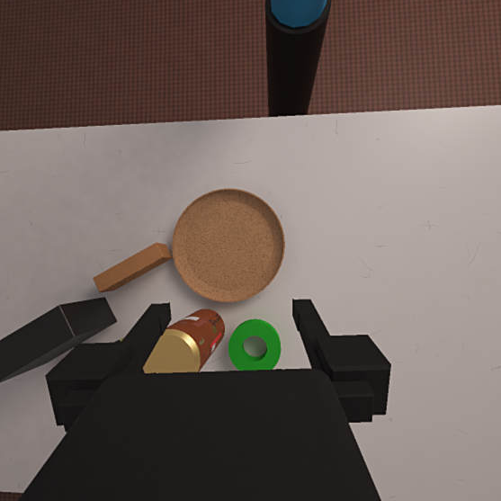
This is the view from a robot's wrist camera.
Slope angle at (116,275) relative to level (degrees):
1
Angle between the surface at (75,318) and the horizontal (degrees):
90
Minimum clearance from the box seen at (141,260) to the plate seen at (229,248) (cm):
0.5
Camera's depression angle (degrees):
84
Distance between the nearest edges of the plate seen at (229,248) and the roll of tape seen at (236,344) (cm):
2.8
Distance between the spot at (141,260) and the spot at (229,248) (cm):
11.4
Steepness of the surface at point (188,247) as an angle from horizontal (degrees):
2
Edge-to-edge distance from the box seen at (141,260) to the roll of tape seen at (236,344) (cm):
12.9
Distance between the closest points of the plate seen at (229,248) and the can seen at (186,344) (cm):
1.4
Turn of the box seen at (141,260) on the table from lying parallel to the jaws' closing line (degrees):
27
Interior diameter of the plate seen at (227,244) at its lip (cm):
14.8
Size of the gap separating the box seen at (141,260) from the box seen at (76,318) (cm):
1.5
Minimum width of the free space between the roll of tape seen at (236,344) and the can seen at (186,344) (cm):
1.0
